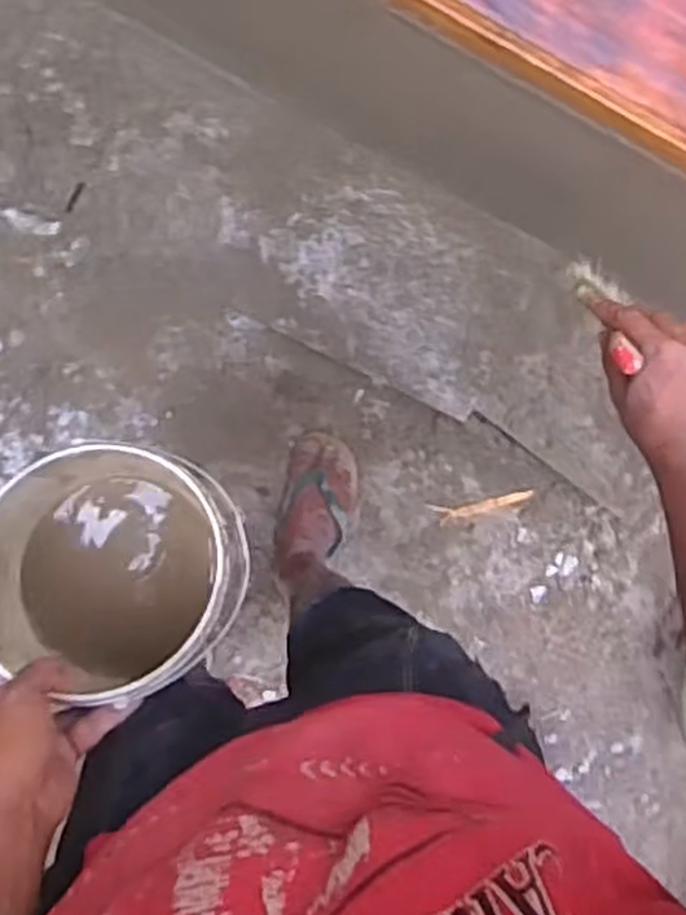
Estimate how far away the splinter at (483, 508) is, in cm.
143.7
